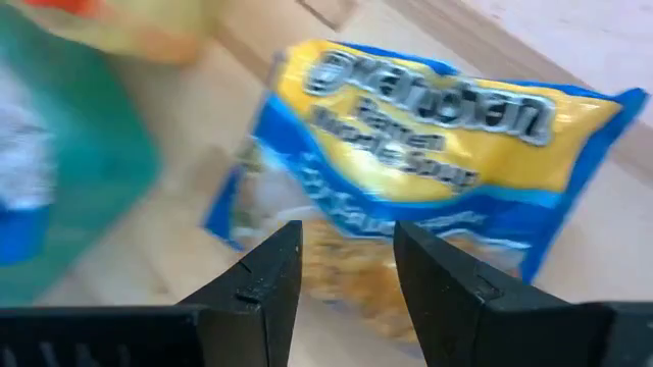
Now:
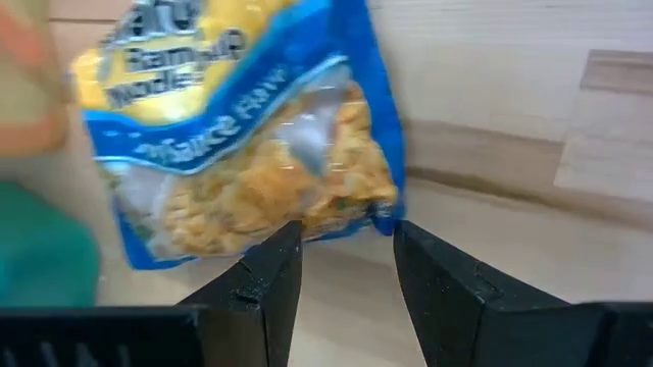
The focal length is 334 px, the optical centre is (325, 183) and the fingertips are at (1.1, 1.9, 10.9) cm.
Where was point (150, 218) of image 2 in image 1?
[264, 219]
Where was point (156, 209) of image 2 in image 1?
[278, 218]
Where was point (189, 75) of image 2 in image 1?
[397, 157]
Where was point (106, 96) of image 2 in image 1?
[310, 107]
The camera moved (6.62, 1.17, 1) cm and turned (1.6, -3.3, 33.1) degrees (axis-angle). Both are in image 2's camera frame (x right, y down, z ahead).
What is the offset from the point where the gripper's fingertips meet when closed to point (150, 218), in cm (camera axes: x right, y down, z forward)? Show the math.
In image 1: (264, 219)
Lens distortion: small
Without the rotation = (264, 219) rotated by (-1.6, 3.3, -33.1) degrees = (314, 250)
Parallax in x = 314 - 150 = 164 px
Pixels from centre = 314 - 325 = -11 px
Depth = (focal length * move right - pixels from centre * move ahead) / parallax = (334 * 6.62 - (-11) * 1) / 164 = (2211.08 - (-11)) / 164 = 2222.08 / 164 = 13.5 cm
Right of the camera = (x - centre x) * depth / focal length = (150 - 325) * 13.5 / 334 = -7.1 cm
Down from the camera = (y - centre y) * depth / focal length = (218 - 183) * 13.5 / 334 = 1.4 cm
Offset = (right, down, depth) - fingertips = (-7.1, 1.4, 13.5) - (1.1, 1.9, 10.9) = (-8.2, -0.5, 2.6) cm
If I closed now, would that point be between the fingertips? no
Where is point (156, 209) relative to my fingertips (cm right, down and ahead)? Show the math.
In image 1: (278, 218)
Lens distortion: small
Without the rotation = (278, 218) rotated by (-1.6, 3.3, -33.1) degrees = (326, 241)
Parallax in x = 326 - 156 = 170 px
Pixels from centre = 326 - 325 = 1 px
Depth = (focal length * move right - pixels from centre * move ahead) / parallax = (334 * 6.62 - 1 * 1) / 170 = (2211.08 - 1) / 170 = 2210.08 / 170 = 13.0 cm
Right of the camera = (x - centre x) * depth / focal length = (156 - 325) * 13.0 / 334 = -6.6 cm
Down from the camera = (y - centre y) * depth / focal length = (209 - 183) * 13.0 / 334 = 1.0 cm
Offset = (right, down, depth) - fingertips = (-6.6, 1.0, 13.0) - (1.1, 1.9, 10.9) = (-7.7, -0.9, 2.1) cm
If I closed now, would that point be between the fingertips? no
